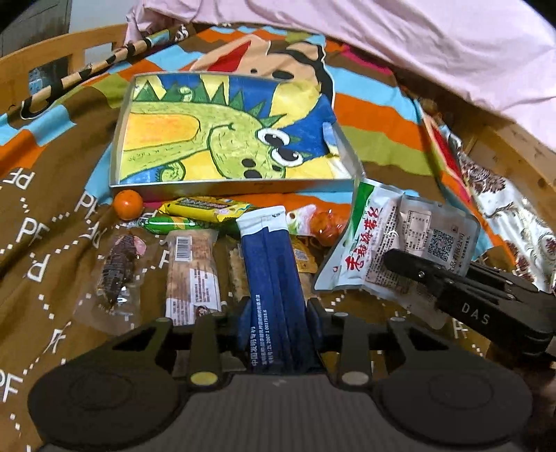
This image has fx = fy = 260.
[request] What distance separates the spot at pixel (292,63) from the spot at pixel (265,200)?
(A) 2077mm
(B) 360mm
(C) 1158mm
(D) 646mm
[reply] B
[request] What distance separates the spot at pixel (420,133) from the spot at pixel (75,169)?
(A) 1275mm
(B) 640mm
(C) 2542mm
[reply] B
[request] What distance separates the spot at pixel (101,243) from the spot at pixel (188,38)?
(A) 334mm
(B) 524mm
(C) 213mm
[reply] B
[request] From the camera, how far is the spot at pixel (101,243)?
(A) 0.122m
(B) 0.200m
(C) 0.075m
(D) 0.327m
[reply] B
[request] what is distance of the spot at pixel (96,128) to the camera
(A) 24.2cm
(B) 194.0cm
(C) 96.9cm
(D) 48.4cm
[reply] A
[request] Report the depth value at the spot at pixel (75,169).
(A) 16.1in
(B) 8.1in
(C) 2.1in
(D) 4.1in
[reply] B
